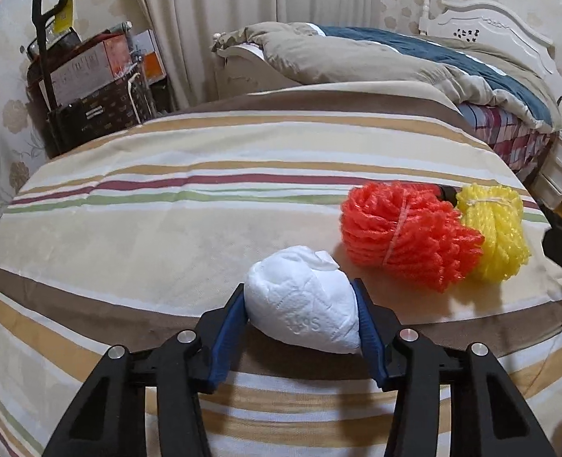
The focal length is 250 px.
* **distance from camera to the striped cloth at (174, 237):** 0.167 meters
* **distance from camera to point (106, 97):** 0.681 meters
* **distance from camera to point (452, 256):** 0.096 meters
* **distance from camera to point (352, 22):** 1.586 meters
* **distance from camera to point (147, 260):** 0.156 meters
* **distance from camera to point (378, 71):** 0.338 meters
